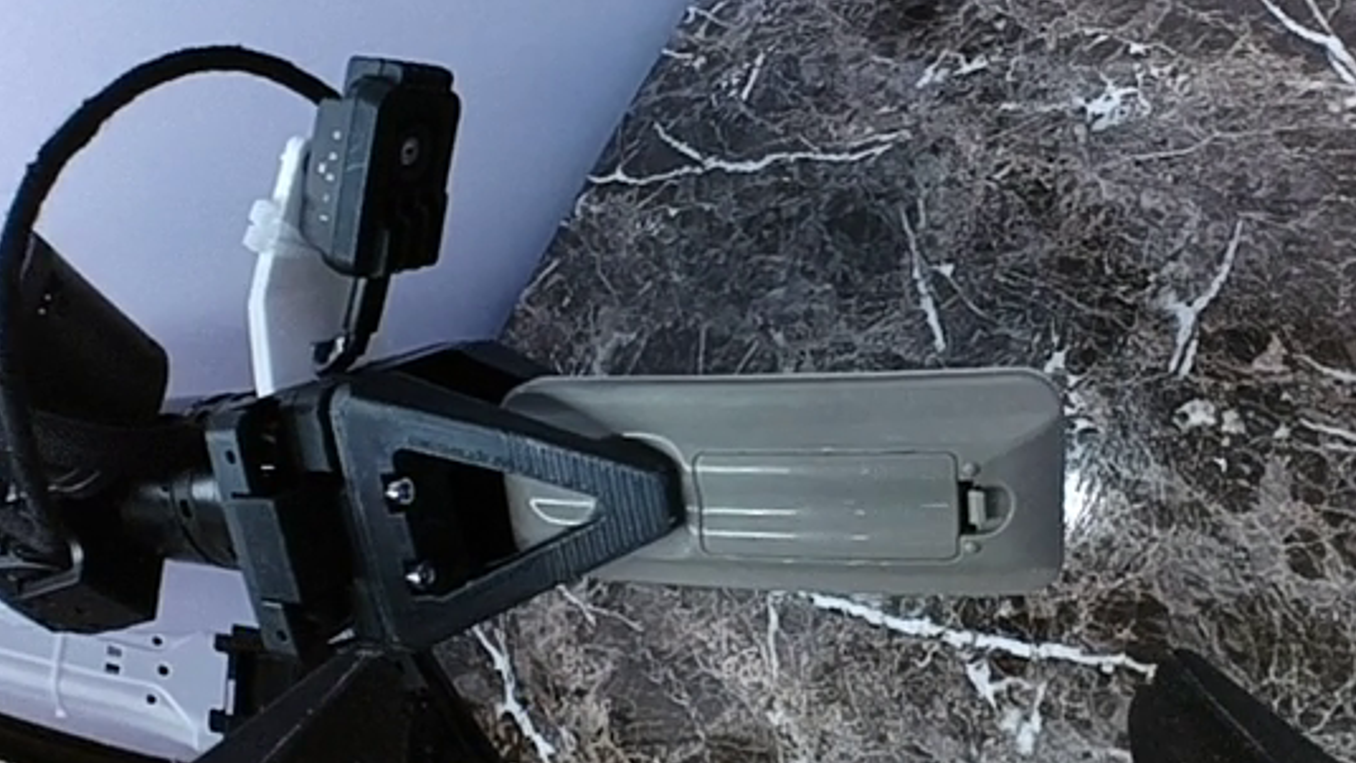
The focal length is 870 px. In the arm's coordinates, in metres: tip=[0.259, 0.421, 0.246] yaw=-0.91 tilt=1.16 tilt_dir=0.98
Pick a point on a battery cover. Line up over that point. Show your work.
Battery cover: at (825, 505)
Spot straight below the gripper: (1183, 732)
Offset right in the image ≈ -0.031 m
Offset up in the image ≈ 0.050 m
Image right, in the arm's axes = (cos(yaw), sin(yaw)) = (cos(-0.91), sin(-0.91)) = (0.614, -0.790)
Image up, in the arm's axes = (-sin(yaw), cos(yaw)) = (0.790, 0.614)
Move = offset right × image right + offset up × image up = -0.031 × (0.614, -0.790) + 0.050 × (0.790, 0.614) = (0.020, 0.055) m
Target = tip + move = (0.259, 0.421) + (0.020, 0.055) = (0.279, 0.476) m
Length of the move = √(0.020² + 0.055²) = 0.059 m
Lined up before moving (within 0.02 m)? 0.059 ≥ 0.02, so no
